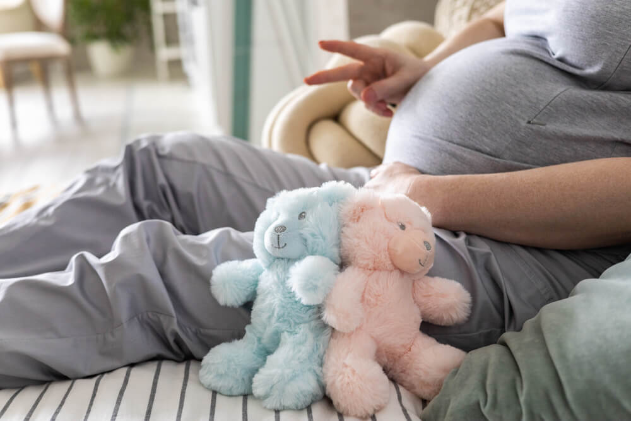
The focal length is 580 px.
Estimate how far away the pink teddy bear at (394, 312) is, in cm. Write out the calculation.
Endpoints: (390, 193), (363, 418)
True size ≈ 24.0 cm
Size in the image = √((390 − 363)² + (418 − 193)²) = 227 px
Depth = focal length × true size ÷ size in the image = 580 × 24.0 ÷ 227 = 61.3 cm
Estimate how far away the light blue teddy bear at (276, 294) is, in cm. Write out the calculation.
Endpoints: (301, 188), (268, 409)
True size ≈ 23.8 cm
Size in the image = √((301 − 268)² + (409 − 188)²) = 223 px
Depth = focal length × true size ÷ size in the image = 580 × 23.8 ÷ 223 = 61.9 cm
